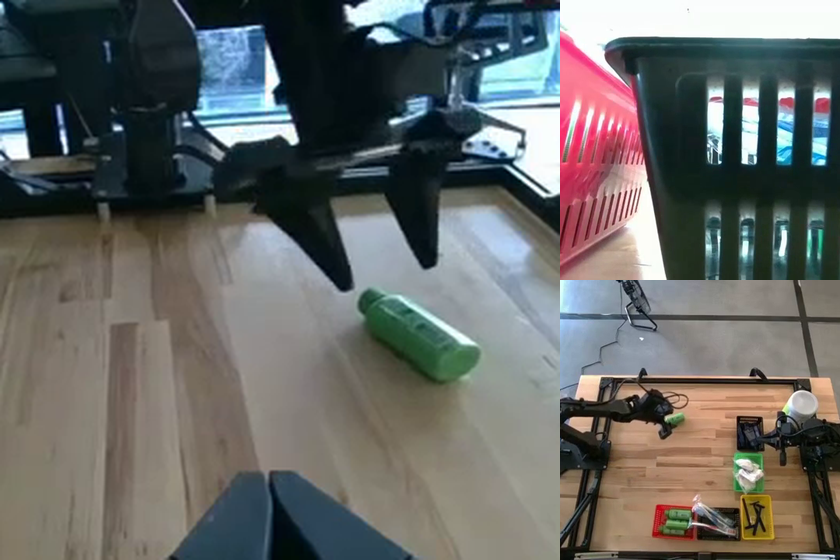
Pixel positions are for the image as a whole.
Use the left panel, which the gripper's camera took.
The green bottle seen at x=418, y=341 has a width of 4 centimetres.
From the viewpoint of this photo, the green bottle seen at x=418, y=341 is 46 centimetres away.
